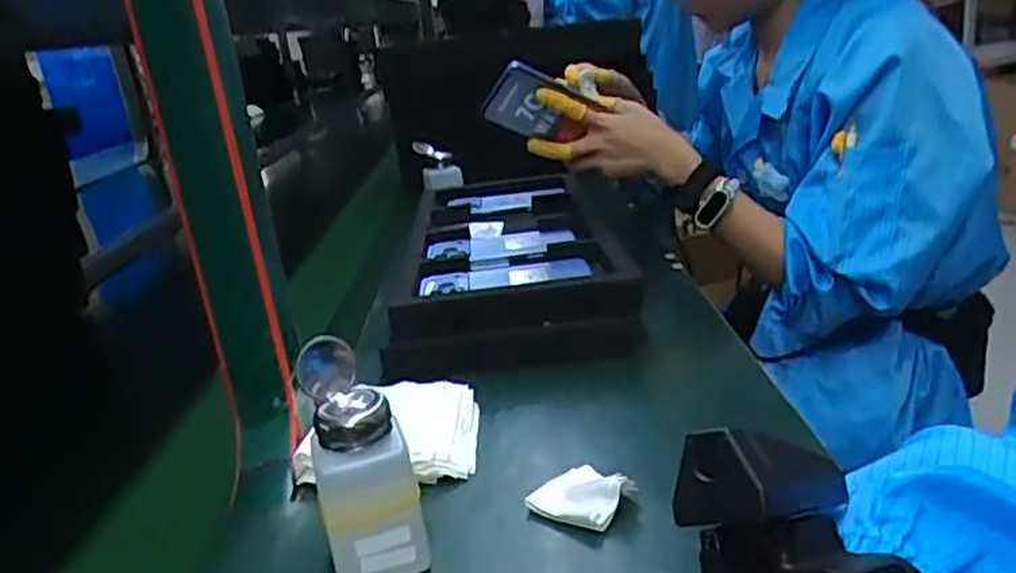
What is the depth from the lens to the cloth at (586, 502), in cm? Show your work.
Edges: (525, 504), (635, 488)
True size across the view ≈ 6.8 cm
Size in pixels = √((635 - 525)² + (504 - 488)²) = 111 px
Focal length ≈ 780 px
Depth = focal length · true size / size in pixels = 780 · 6.8 / 111 = 47.8 cm
